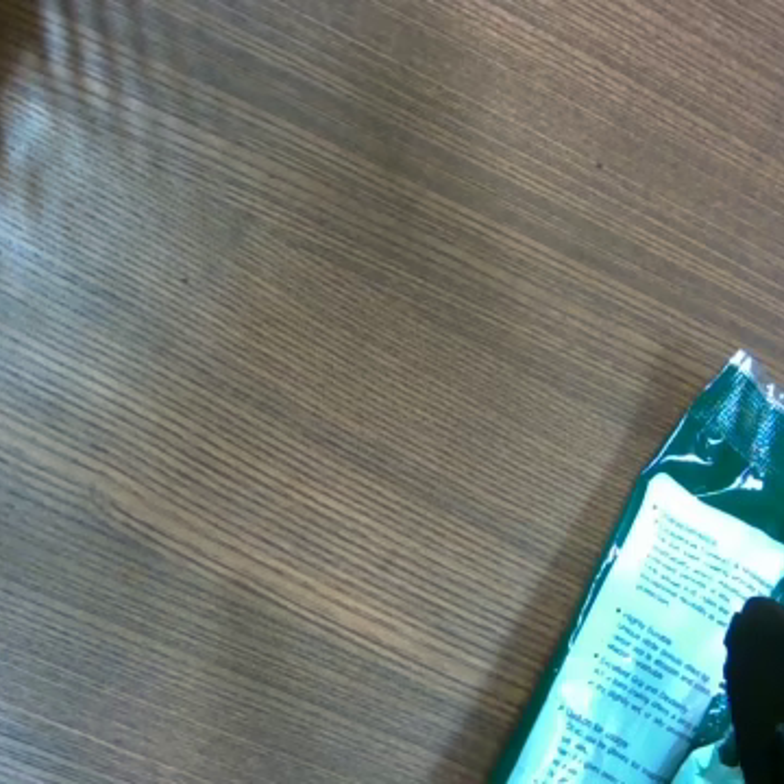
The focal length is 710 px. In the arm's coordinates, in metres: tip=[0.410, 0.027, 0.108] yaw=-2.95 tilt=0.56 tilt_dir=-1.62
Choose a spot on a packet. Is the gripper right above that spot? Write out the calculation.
Packet: pixel (772, 512)
Spot straight below the gripper: (297, 538)
Gap right in the image ≈ 0.152 m
Gap up in the image ≈ 0.007 m
Image right, in the arm's axes = (cos(yaw), sin(yaw)) = (cos(-2.95), sin(-2.95)) = (-0.982, -0.190)
Image up, in the arm's axes = (-sin(yaw), cos(yaw)) = (0.190, -0.982)
Move = gap right * image right + gap up * image up = 0.152 * (-0.982, -0.190) + 0.007 * (0.190, -0.982) = (-0.148, -0.036) m
Goal = tip + move = (0.410, 0.027) + (-0.148, -0.036) = (0.262, -0.009) m
Distance to move = sqrt((-0.148)^2 + (-0.036)^2) = 0.152 m
Lined up (within 0.02 m)? 0.152 >= 0.02, so no
